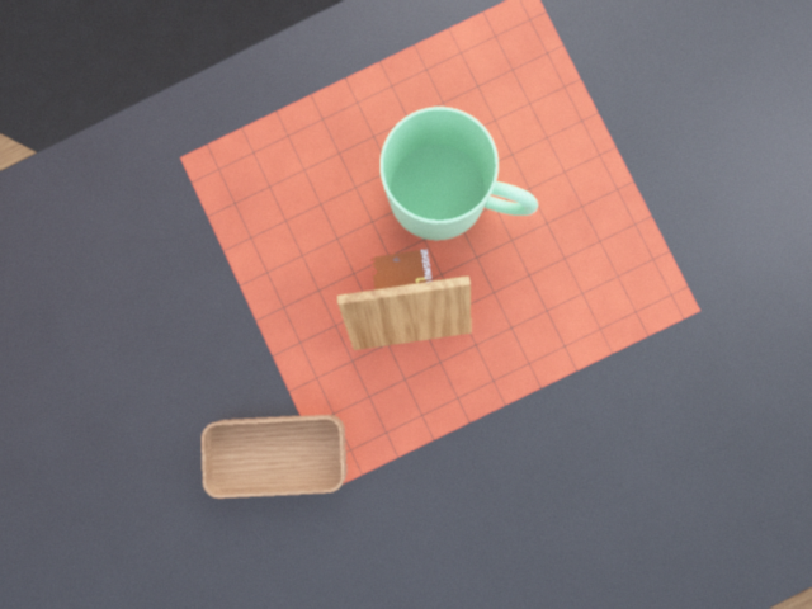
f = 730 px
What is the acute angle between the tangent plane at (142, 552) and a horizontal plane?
0°

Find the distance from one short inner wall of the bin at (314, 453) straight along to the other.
10.7 centimeters

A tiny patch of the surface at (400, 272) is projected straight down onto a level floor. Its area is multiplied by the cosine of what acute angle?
0°

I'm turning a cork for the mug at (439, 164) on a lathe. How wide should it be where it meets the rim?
8.0 centimeters

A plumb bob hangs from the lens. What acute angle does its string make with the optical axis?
4°

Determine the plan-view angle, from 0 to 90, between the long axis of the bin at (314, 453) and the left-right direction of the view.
3°

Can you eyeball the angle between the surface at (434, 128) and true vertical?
1°

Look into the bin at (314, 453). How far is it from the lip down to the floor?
1.9 centimeters

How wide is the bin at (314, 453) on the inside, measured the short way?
5.5 centimeters

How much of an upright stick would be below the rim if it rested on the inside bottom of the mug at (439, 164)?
8.1 centimeters

